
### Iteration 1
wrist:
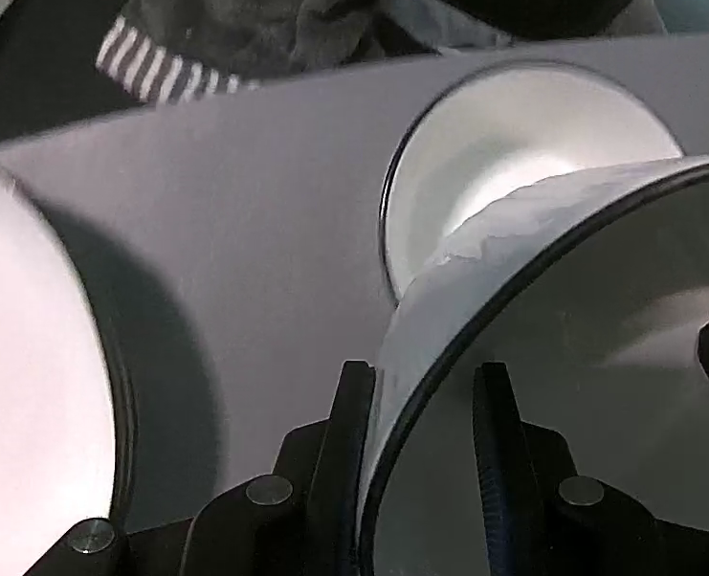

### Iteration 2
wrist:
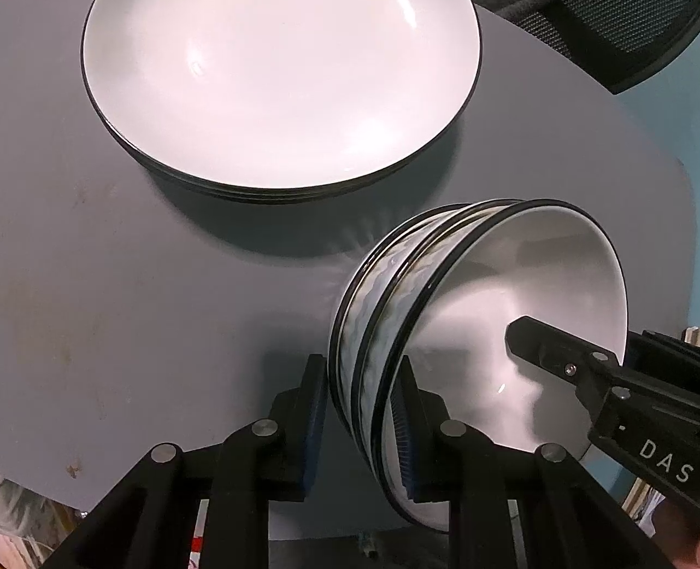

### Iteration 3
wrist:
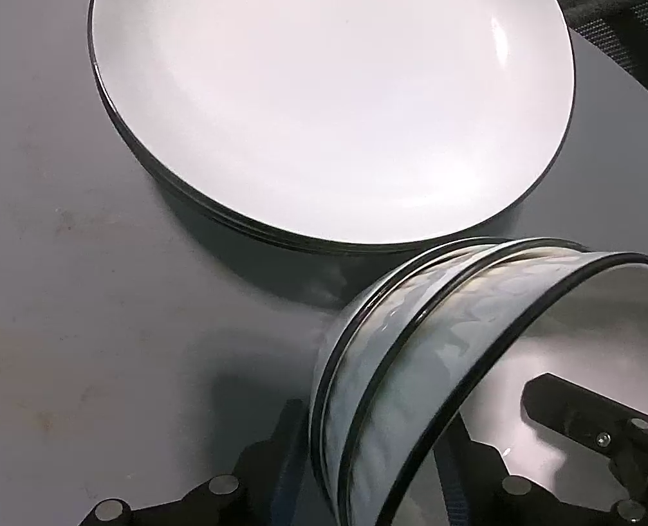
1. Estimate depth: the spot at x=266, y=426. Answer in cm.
Approximately 14.8 centimeters.
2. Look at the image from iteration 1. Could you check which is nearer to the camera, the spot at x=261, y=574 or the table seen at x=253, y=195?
It's the spot at x=261, y=574.
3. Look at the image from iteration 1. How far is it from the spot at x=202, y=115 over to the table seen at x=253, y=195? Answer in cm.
Roughly 3.7 centimeters in a straight line.
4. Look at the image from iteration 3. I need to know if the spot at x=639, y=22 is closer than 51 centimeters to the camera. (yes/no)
Yes.
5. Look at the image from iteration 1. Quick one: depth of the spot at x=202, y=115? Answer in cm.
21.4 centimeters.
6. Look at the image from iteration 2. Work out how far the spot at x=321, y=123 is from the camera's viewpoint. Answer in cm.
Depth: 13.3 centimeters.
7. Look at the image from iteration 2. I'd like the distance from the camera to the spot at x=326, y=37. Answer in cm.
About 13.0 centimeters from the camera.
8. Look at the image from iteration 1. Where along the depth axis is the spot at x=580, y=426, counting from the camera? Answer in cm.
Approximately 13.2 centimeters.
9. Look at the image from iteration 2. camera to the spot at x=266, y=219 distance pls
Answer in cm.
About 15.0 centimeters.
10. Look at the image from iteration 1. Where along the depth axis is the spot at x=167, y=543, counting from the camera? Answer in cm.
The depth is 7.7 centimeters.
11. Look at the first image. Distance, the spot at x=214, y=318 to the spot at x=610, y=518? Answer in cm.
Looks like 17.0 centimeters.
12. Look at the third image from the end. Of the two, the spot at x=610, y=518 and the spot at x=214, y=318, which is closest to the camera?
I'd say the spot at x=610, y=518.
